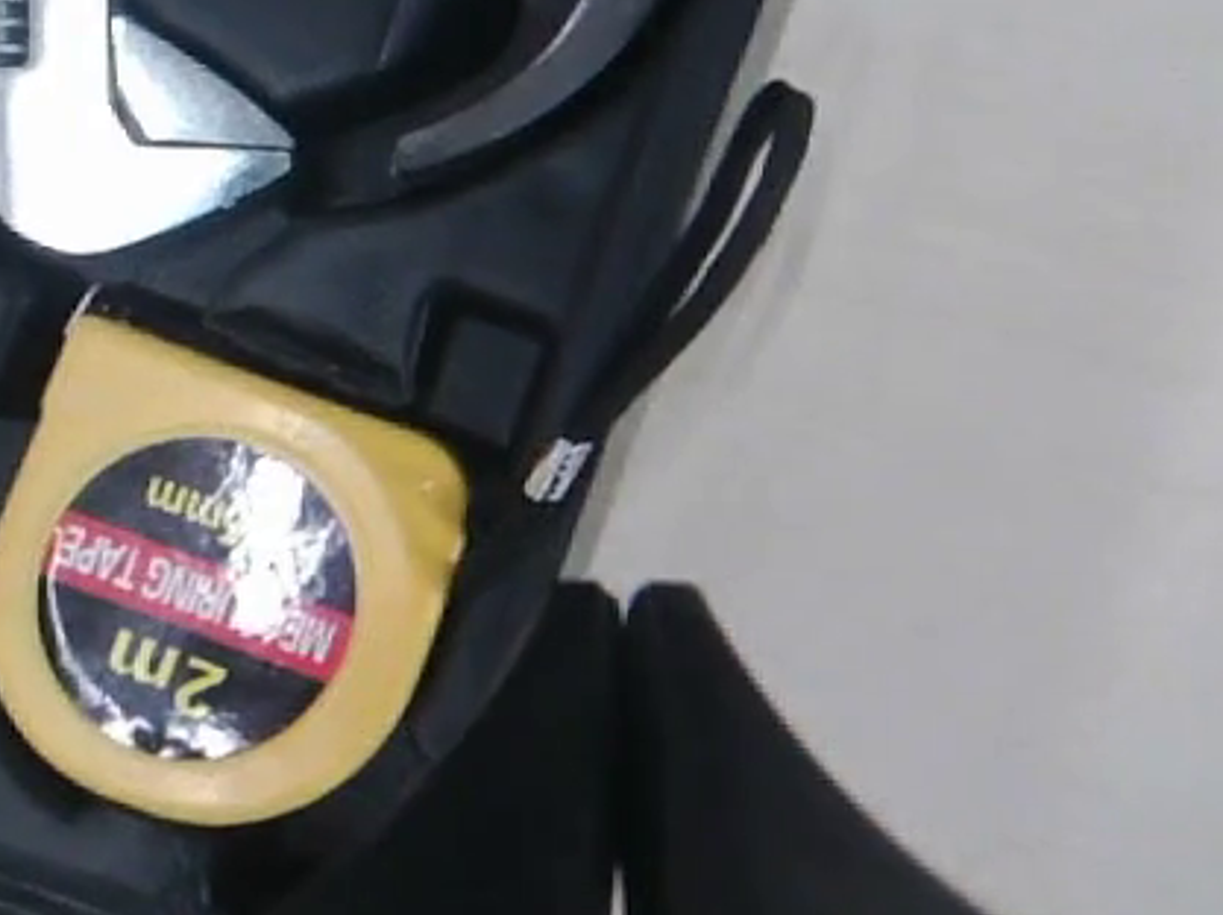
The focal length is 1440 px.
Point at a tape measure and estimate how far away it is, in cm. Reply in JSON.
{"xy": [224, 555], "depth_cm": 18.6}
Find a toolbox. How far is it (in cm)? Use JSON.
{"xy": [186, 95], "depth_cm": 19.2}
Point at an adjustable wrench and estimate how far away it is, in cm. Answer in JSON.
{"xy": [83, 124], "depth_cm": 19.0}
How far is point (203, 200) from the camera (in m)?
0.192
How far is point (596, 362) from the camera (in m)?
0.193
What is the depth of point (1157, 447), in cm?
22.2
